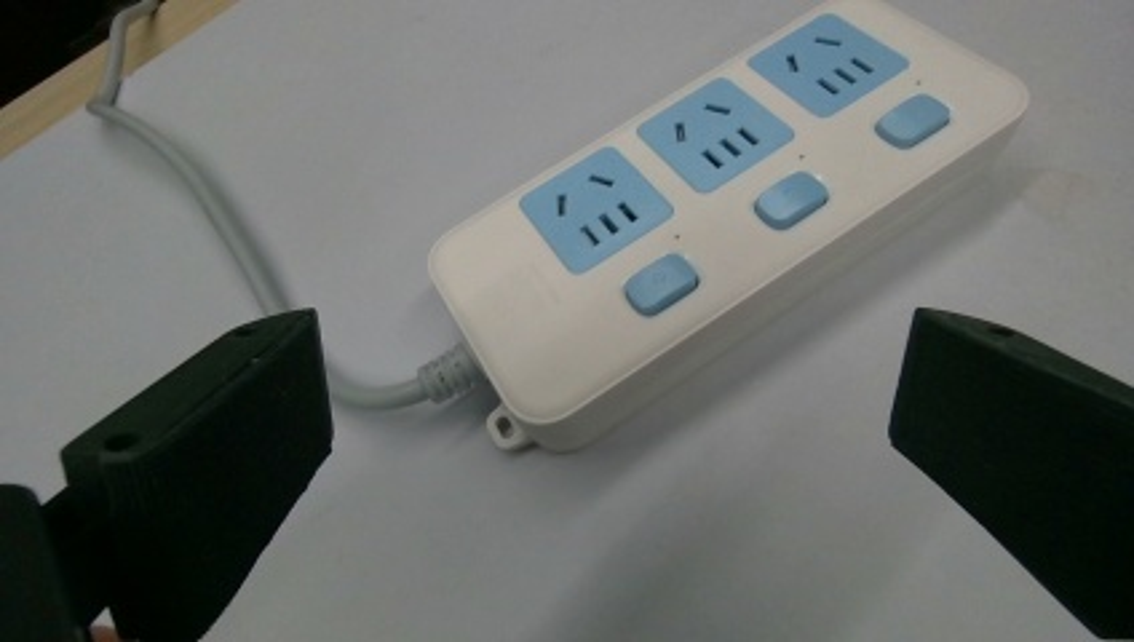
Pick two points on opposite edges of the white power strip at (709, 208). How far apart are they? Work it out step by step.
Real size ~ 16.3 cm
Edge pixels: (480, 362), (955, 43)
Size in the image = sqrt((955 - 480)**2 + (362 - 43)**2) = 572 px
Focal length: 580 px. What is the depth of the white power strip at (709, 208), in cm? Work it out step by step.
Depth = focal length * real size / size in the image = 580 * 16.3 / 572 = 16.5 cm
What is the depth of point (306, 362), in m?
0.086
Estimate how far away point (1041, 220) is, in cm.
16.7
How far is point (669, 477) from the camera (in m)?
0.157
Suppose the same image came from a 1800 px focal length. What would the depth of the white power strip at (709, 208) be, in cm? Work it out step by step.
Depth = focal length * real size / size in the image = 1800 * 16.3 / 572 = 51.3 cm
